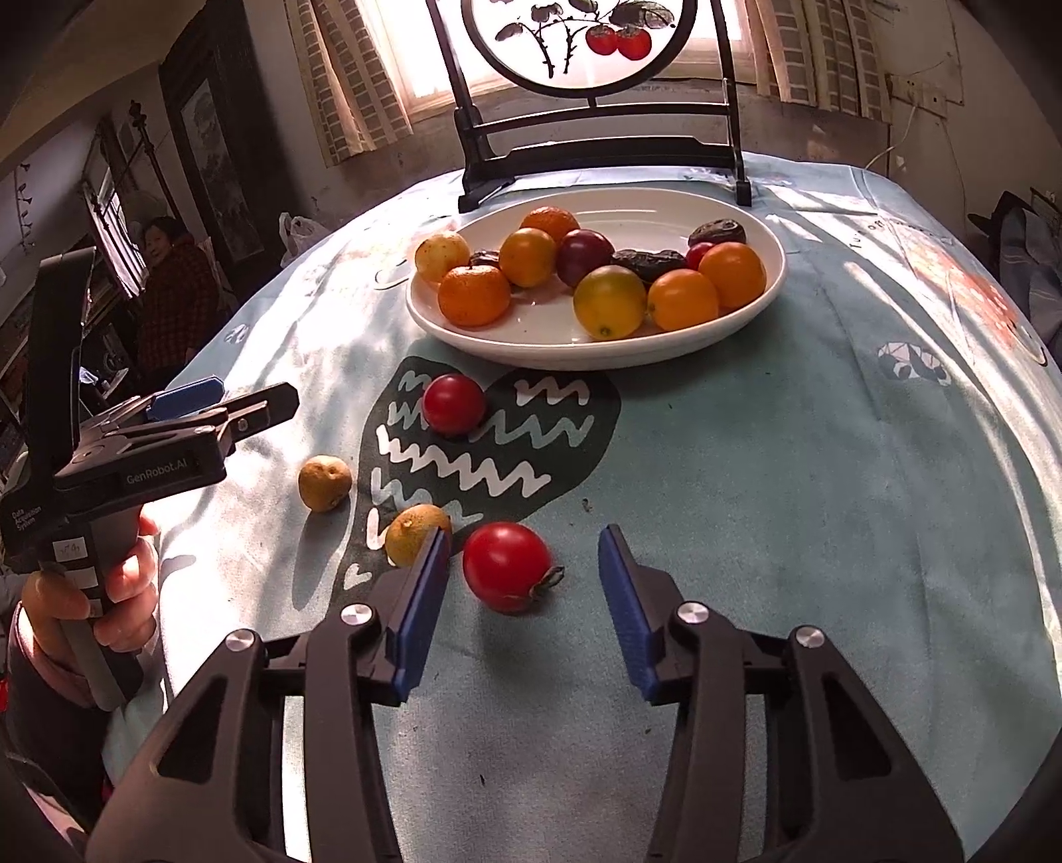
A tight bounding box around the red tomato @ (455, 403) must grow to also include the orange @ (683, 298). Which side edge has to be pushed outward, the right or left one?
right
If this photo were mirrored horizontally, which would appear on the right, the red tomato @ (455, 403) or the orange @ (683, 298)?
the red tomato
